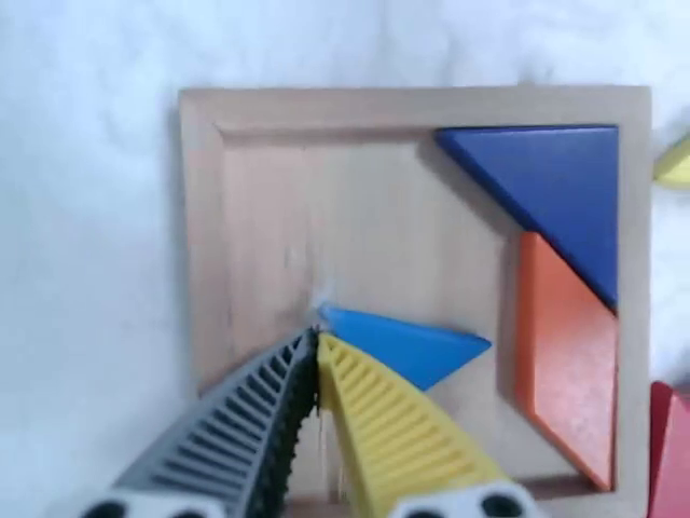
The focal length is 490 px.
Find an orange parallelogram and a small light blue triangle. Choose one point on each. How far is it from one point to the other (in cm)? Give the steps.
Orange parallelogram: at (566, 378), depth ≈ 12.0 cm
Small light blue triangle: at (415, 348), depth ≈ 12.3 cm
Gap in the image plane ≈ 3.7 cm
Depth gap = 12.3 - 12.0 = 0.3 cm
Straight-line distance = sqrt(gap in the image plane^2 + depth gap^2) = sqrt(3.7^2 + 0.3^2) = 3.7 cm
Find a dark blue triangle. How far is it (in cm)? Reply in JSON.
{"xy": [550, 183], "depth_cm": 11.3}
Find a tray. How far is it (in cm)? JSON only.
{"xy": [199, 237], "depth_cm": 11.3}
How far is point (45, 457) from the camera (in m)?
0.12
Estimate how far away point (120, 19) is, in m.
0.11
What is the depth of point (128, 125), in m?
0.11
